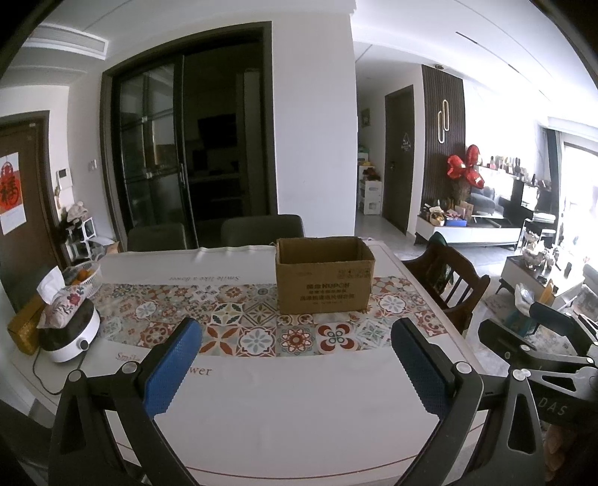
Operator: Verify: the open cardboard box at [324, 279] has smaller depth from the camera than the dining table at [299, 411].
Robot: No.
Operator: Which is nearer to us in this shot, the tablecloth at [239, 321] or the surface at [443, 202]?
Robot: tablecloth at [239, 321]
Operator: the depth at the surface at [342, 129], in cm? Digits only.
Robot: 143.7
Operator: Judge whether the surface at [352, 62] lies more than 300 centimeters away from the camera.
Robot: No.
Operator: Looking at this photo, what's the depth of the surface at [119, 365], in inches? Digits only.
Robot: 15.0
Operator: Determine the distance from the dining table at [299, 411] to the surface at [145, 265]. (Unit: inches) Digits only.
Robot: 33.4
